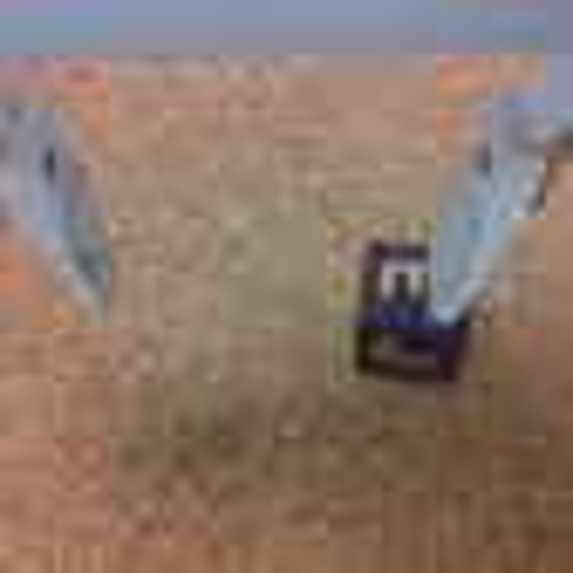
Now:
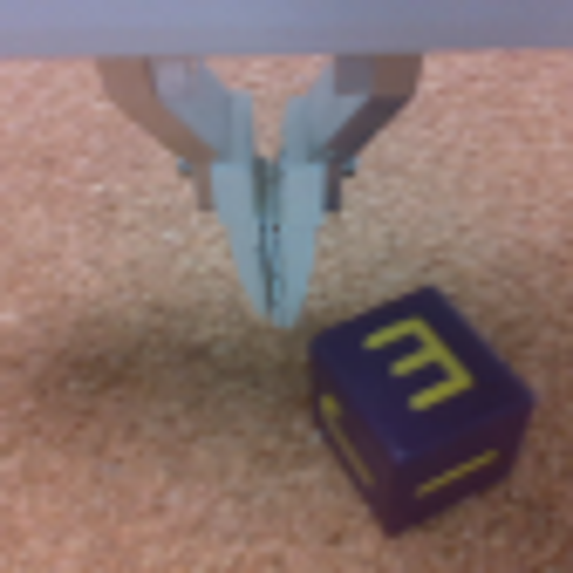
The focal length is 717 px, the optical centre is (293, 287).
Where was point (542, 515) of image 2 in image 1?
out of view
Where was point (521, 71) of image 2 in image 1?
out of view
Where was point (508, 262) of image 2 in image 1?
out of view
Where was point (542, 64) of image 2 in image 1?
out of view
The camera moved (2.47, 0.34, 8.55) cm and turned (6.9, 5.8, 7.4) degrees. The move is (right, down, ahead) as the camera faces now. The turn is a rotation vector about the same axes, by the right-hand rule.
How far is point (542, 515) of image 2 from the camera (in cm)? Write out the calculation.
In image 1: out of view, so can't triangulate
Depth ≈ 16.5 cm
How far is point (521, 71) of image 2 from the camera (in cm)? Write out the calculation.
In image 1: out of view, so can't triangulate
Depth ≈ 28.1 cm
